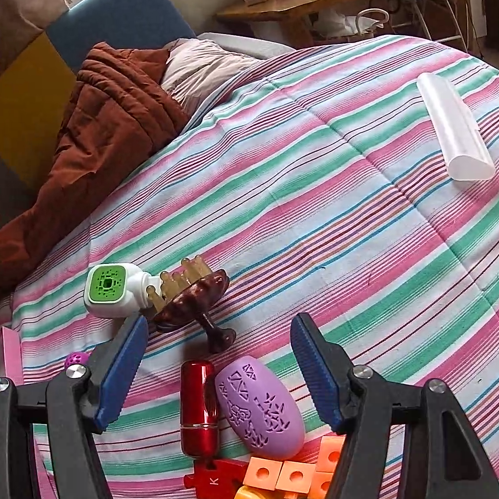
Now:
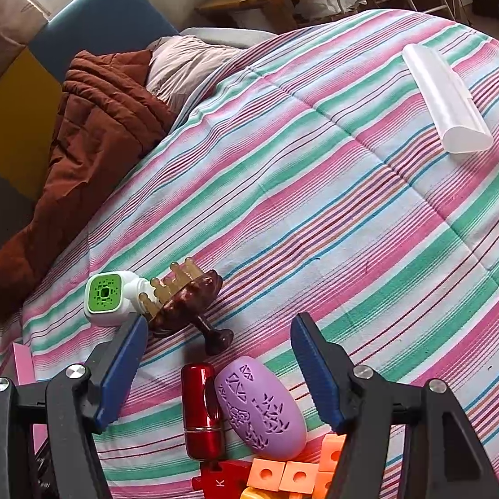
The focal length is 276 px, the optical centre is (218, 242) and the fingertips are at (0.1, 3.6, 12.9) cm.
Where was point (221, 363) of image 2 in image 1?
[222, 361]
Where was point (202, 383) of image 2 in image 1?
[202, 380]
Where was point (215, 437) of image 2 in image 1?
[211, 435]
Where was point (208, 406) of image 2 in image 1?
[207, 403]
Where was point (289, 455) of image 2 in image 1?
[287, 455]
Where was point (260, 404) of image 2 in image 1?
[261, 403]
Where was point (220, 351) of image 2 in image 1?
[222, 350]
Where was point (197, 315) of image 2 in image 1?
[202, 312]
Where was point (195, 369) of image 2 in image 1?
[196, 366]
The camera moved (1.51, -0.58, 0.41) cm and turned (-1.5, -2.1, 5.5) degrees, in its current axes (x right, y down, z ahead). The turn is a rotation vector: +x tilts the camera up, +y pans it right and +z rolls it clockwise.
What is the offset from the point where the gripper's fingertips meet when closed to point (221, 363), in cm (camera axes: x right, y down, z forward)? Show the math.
Match in image 1: (222, 361)
Lens distortion: small
With the camera's turn undone = (222, 361) rotated by (1.5, 2.1, -5.5) degrees = (243, 351)
Disparity in x = 243 − 221 = 22 px
Pixels from centre = 243 − 218 = 25 px
Depth = (focal length × move right − pixels from centre × move ahead) / disparity = (276 × 1.51 − 25 × 0.41) / 22 = (416.76 − 10.25) / 22 = 406.51 / 22 = 18.5 cm
Right of the camera ≈ 0.2 cm
Down from the camera ≈ 8.7 cm
From the fingertips = (right, down, depth) − fingertips = (0.2, 8.7, 18.5) − (0.1, 3.6, 12.9) = (0.1, 5.1, 5.6) cm
Between the fingers? no
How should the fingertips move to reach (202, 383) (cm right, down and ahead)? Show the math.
Match in image 1: (202, 380)
Lens distortion: too large to triangulate
Estimated depth ≈ 16.6 cm
Right of the camera ≈ -1.1 cm
Down from the camera ≈ 9.4 cm
From the fingertips = (right, down, depth) − fingertips = (-1.1, 9.4, 16.6) − (0.1, 3.6, 12.9) = (-1.2, 5.8, 3.7) cm
Between the fingers? no
